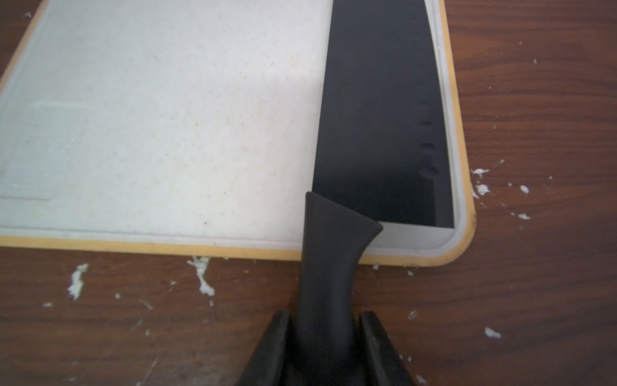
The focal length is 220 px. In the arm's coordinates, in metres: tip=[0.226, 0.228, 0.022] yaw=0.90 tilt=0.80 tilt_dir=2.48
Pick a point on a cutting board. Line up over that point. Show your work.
Cutting board: at (166, 133)
Spot straight below the gripper: (316, 316)
Gap right in the picture ≈ -0.084 m
Gap up in the picture ≈ 0.084 m
Picture right, in the arm's axes = (cos(yaw), sin(yaw)) = (cos(0.90), sin(0.90)) = (0.622, 0.783)
Picture up, in the arm's axes = (-sin(yaw), cos(yaw)) = (-0.783, 0.622)
Move = gap right × picture right + gap up × picture up = -0.084 × (0.622, 0.783) + 0.084 × (-0.783, 0.622) = (-0.118, -0.014) m
New position = tip + move = (0.226, 0.228) + (-0.118, -0.014) = (0.108, 0.214) m
Distance to move = √((-0.118)² + (-0.014)²) = 0.119 m
Lined up before moving (within 0.02 m)? 0.119 ≥ 0.02, so no
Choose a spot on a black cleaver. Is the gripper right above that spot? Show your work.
Black cleaver: at (380, 117)
Spot straight below the gripper: (316, 316)
Gap right in the picture ≈ 0.036 m
Gap up in the picture ≈ 0.095 m
Picture right, in the arm's axes = (cos(yaw), sin(yaw)) = (cos(0.90), sin(0.90)) = (0.622, 0.783)
Picture up, in the arm's axes = (-sin(yaw), cos(yaw)) = (-0.783, 0.622)
Move = gap right × picture right + gap up × picture up = 0.036 × (0.622, 0.783) + 0.095 × (-0.783, 0.622) = (-0.052, 0.087) m
New position = tip + move = (0.226, 0.228) + (-0.052, 0.087) = (0.174, 0.315) m
Distance to move = √((-0.052)² + 0.087²) = 0.101 m
Lined up (within 0.02 m)? 0.101 ≥ 0.02, so no
